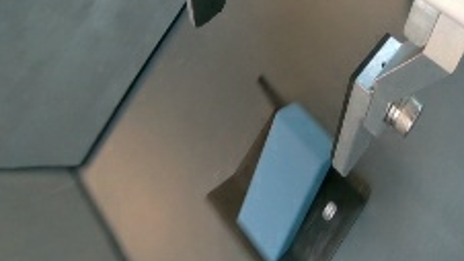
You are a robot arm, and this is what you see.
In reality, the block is 2.1 inches wide.
